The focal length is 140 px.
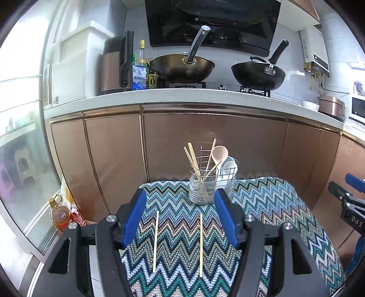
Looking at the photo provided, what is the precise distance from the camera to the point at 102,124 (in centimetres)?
46.1

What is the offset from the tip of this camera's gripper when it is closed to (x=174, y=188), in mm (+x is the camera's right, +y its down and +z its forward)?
(-23, 89, 360)

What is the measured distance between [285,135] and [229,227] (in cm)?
56.5

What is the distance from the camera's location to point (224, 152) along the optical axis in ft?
1.312

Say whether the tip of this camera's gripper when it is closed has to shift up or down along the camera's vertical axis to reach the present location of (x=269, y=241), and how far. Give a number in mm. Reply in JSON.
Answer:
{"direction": "down", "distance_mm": 18}

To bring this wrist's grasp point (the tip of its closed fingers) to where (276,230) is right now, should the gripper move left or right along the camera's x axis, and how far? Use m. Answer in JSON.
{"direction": "right", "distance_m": 0.061}

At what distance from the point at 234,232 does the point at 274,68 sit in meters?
0.708

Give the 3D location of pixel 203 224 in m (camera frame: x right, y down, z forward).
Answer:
(0.061, 0.191, 0.341)

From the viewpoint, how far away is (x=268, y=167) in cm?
51.8

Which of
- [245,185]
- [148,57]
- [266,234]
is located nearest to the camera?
[266,234]

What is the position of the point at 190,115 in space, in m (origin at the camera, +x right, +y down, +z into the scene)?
(0.033, -0.126, 0.442)

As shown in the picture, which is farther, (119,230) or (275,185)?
(275,185)

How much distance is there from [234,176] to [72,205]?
0.928m

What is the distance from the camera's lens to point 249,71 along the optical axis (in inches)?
21.28

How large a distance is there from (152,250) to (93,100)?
1.686 ft

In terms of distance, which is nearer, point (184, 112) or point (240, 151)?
point (184, 112)

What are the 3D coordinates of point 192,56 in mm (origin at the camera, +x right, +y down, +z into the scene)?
(45, -386, 459)

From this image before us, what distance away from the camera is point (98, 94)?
18.42 inches

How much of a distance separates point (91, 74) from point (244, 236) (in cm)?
63.7

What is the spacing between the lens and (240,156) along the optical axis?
1.637 ft

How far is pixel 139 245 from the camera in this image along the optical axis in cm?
27.2

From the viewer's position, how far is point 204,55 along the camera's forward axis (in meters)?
0.818

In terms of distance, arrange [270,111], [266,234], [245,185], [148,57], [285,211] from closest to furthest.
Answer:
[266,234]
[285,211]
[270,111]
[245,185]
[148,57]

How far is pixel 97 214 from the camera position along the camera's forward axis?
0.670 meters

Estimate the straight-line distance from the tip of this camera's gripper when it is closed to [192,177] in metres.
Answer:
0.273

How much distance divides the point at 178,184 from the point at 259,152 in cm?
33.8

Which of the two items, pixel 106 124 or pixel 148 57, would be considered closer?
pixel 106 124
